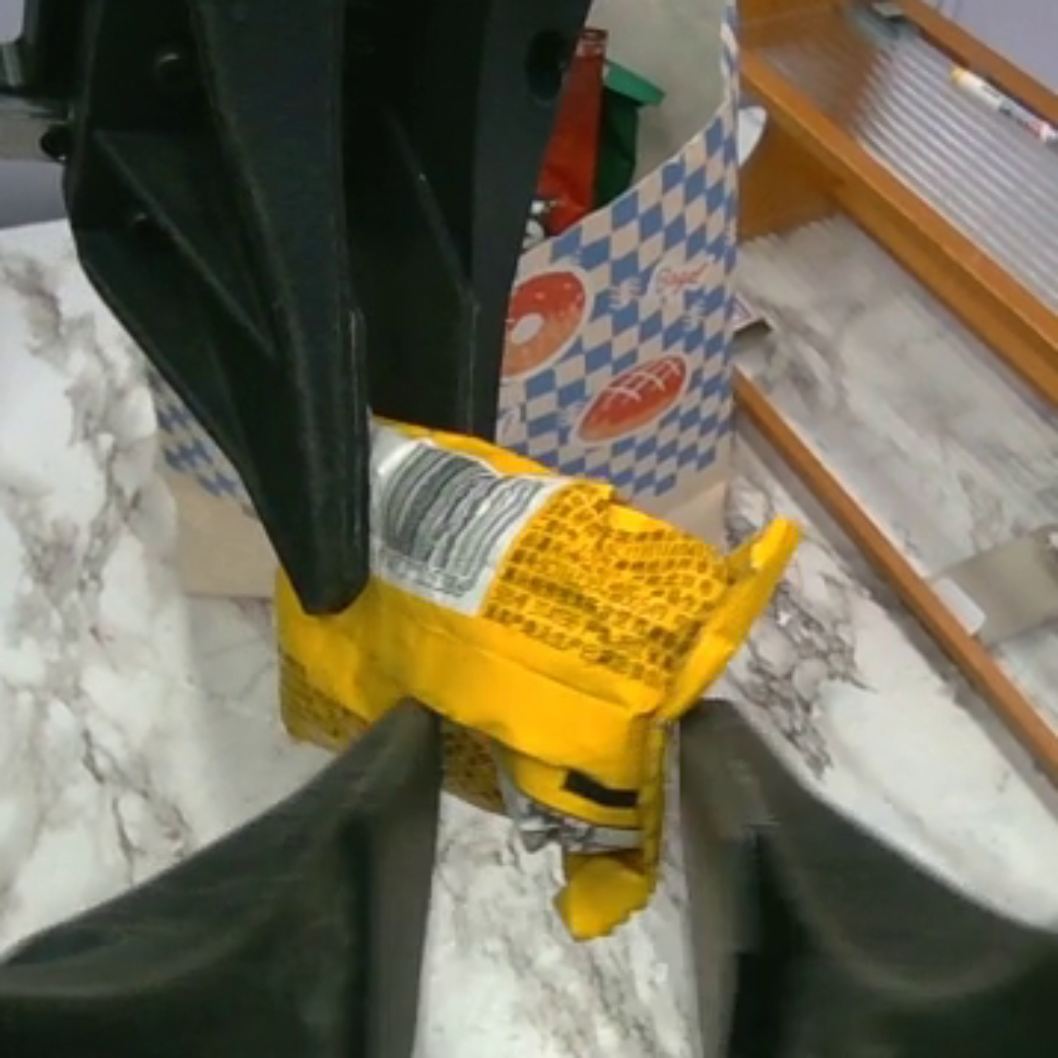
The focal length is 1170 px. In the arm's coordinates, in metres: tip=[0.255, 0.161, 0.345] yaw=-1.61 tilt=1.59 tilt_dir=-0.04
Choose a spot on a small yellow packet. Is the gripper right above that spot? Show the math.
Small yellow packet: at (533, 610)
Where the gripper would land: (561, 715)
Gap right in the picture ≈ -0.004 m
Gap up in the picture ≈ 0.002 m
Picture right, in the arm's axes = (cos(yaw), sin(yaw)) = (cos(-1.61), sin(-1.61)) = (-0.039, -0.999)
Picture up, in the arm's axes = (-sin(yaw), cos(yaw)) = (0.999, -0.039)
Move = gap right × picture right + gap up × picture up = -0.004 × (-0.039, -0.999) + 0.002 × (0.999, -0.039) = (0.002, 0.004) m
New position = tip + move = (0.255, 0.161) + (0.002, 0.004) = (0.257, 0.165) m
Distance to move = √(0.002² + 0.004²) = 0.004 m
Lined up (within 0.02 m)? 0.004 < 0.02, so yes
